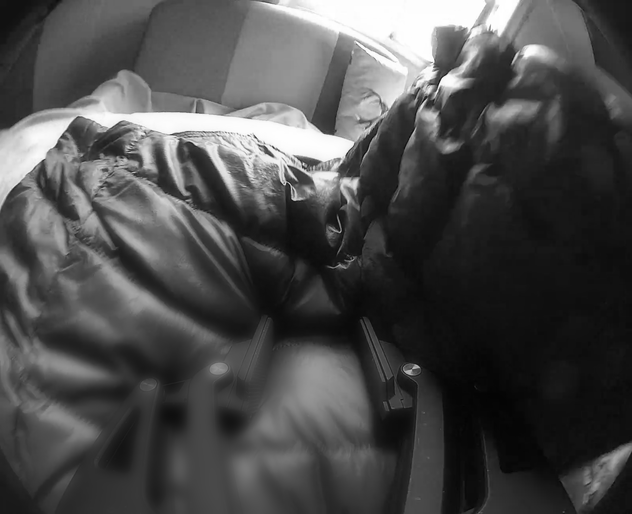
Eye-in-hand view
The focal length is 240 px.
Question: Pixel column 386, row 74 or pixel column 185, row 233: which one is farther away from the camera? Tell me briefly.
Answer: The farther one is pixel column 386, row 74.

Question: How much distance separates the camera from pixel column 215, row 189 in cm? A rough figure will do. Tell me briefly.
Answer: Somewhere near 10 centimeters.

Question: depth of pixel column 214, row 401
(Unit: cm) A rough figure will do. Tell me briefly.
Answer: 6 centimeters.

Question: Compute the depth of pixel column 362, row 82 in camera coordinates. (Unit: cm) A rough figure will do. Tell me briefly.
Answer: 75 centimeters from the camera.

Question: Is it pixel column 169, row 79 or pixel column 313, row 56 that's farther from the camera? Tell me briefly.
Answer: Pixel column 313, row 56 is the more distant one.

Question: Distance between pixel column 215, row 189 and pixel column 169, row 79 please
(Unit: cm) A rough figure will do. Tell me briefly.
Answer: That's roughly 88 centimeters.

